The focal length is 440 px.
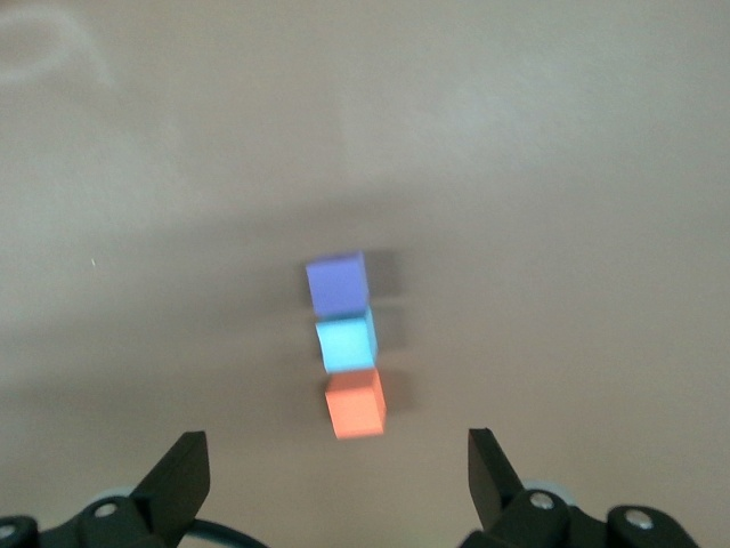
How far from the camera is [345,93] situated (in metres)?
0.520

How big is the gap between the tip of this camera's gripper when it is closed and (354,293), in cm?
35.5

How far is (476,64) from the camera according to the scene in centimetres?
49.6

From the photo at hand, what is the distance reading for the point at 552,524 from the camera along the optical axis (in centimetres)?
9.6

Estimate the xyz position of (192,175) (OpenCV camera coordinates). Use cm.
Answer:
(-22.6, -12.9, 56.6)

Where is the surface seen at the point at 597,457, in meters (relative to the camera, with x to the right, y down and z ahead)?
(0.316, 0.250, 0.604)

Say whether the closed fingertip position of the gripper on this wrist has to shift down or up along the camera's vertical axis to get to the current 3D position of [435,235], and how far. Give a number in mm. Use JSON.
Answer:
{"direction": "up", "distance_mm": 110}

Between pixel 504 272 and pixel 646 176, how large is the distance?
0.193 metres

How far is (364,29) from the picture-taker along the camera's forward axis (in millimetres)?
500

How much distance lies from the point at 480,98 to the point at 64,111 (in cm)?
52.4

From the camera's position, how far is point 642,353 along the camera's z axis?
22.03 inches

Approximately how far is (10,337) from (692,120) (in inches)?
37.60

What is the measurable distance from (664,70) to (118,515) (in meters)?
0.604

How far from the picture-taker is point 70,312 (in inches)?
25.17

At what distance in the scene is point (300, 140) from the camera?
54.0 cm

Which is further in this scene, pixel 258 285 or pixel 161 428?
pixel 161 428

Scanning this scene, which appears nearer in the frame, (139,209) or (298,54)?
(298,54)

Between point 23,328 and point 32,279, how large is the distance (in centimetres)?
8.2

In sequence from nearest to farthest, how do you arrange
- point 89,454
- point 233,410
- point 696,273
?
point 696,273 < point 233,410 < point 89,454

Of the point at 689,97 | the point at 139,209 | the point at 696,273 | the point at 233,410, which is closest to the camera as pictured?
the point at 689,97

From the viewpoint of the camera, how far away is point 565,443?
23.77 inches

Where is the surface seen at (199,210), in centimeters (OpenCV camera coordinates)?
(-22.2, -8.5, 57.8)

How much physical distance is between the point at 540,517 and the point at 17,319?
0.787m

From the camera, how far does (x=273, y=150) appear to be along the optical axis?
0.547 meters

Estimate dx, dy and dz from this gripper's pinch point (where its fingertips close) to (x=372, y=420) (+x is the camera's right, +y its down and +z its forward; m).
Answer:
(0.017, 0.123, 0.393)

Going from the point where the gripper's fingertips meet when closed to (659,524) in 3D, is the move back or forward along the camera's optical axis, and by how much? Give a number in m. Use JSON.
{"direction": "back", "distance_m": 0.071}

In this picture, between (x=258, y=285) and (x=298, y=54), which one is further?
(x=258, y=285)
